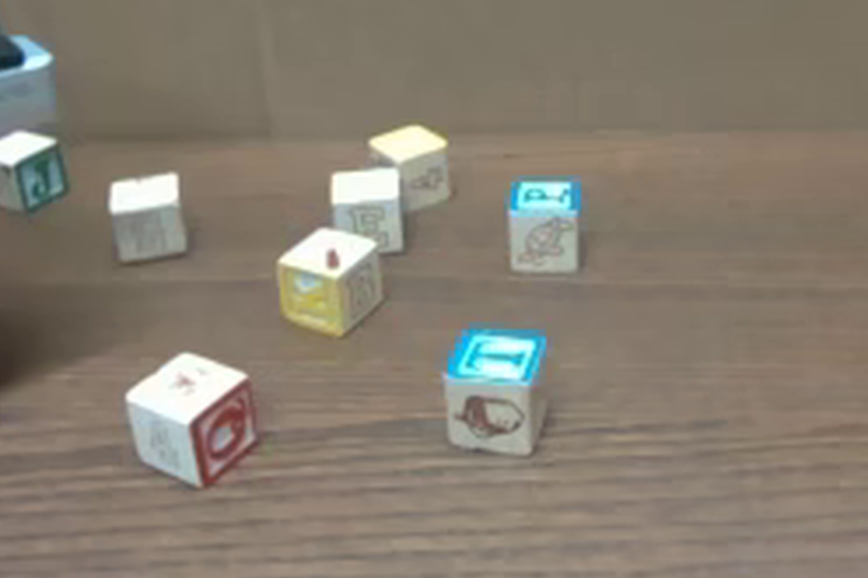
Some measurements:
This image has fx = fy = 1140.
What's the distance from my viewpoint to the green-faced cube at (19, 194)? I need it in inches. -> 22.6
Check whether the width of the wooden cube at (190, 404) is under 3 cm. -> No.
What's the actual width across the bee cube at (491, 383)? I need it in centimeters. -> 3.3
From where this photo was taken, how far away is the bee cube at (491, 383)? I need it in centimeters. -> 38.3
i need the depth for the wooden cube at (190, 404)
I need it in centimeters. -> 37.8
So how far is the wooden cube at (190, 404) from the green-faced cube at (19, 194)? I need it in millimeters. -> 248
